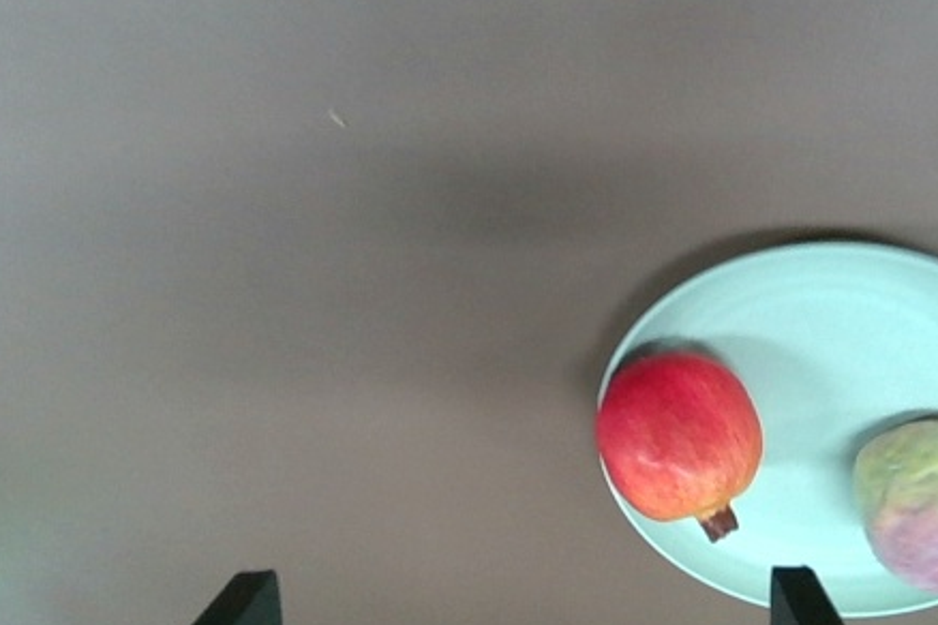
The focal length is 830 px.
What is the distance between the camera and the shiny red fruit at (x=679, y=433)?
Answer: 14.4 in
I need the offset from my fingertips to the pale green plate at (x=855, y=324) along my own left/right, up/down and forward/back axes.
Answer: 5.4 in to the right, 0.6 in up, 8.5 in forward
Could you work out how far sideways the hand has to go to line up with the mottled pink-and-green fruit at (x=934, y=504)?
Answer: 6.5 in to the right
Should the TCP slide left or right to align with the shiny red fruit at (x=679, y=433)?
Answer: Right
Give the along-axis distance from the fingertip plane to the mottled pink-and-green fruit at (x=934, y=504).
Answer: 7.2 in
